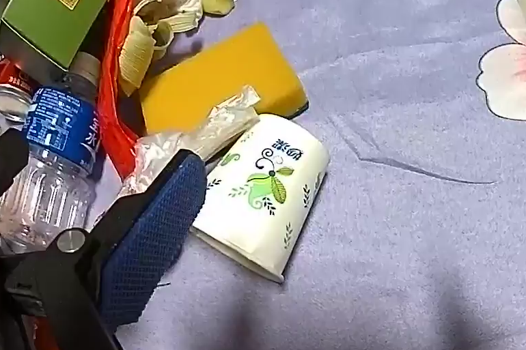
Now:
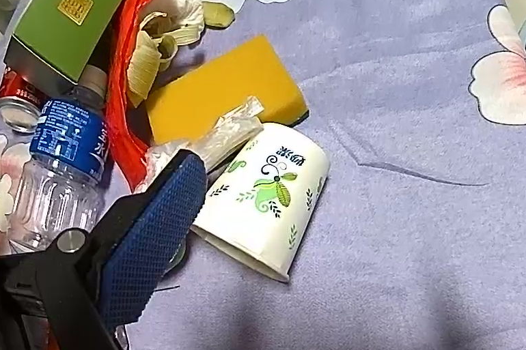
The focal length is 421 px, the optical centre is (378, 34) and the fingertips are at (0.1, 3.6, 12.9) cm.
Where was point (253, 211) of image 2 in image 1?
[246, 207]
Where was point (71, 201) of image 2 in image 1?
[60, 193]
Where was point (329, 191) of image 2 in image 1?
[328, 187]
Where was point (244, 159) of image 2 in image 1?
[238, 152]
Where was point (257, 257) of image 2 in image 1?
[249, 256]
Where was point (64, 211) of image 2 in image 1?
[53, 203]
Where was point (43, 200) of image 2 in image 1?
[31, 191]
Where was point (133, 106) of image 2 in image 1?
[125, 94]
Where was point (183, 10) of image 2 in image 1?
out of view
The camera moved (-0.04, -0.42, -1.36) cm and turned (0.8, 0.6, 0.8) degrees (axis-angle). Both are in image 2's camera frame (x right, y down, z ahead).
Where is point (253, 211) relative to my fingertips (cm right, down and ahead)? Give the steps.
Match in image 1: (246, 207)
Lens distortion: large, but it has little effect on this depth
Without the rotation = (246, 207) rotated by (-0.8, -0.6, -0.8) degrees = (243, 216)
Shift in x = 243 - 253 = -10 px
Pixels from centre = 243 - 378 = -135 px
Depth = (focal length * move right - pixels from centre * move ahead) / shift = (421 * (-0.04) - (-135) * (-1.36)) / (-10) = (-16.84 - 183.6) / (-10) = -200.44 / (-10) = 20.0 cm
Right of the camera ≈ -6.6 cm
Down from the camera ≈ 9.3 cm
Offset = (right, down, depth) - fingertips = (-6.6, 9.3, 20.0) - (0.1, 3.6, 12.9) = (-6.7, 5.7, 7.1) cm
If I closed now, would that point be between the fingertips? no
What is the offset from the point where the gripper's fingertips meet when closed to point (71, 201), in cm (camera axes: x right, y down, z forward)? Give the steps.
Match in image 1: (60, 193)
Lens distortion: too large to triangulate
Depth ≈ 21.6 cm
Right of the camera ≈ -21.2 cm
Down from the camera ≈ 11.6 cm
Offset = (right, down, depth) - fingertips = (-21.2, 11.6, 21.6) - (0.1, 3.6, 12.9) = (-21.3, 8.0, 8.7) cm
If I closed now, would that point be between the fingertips? no
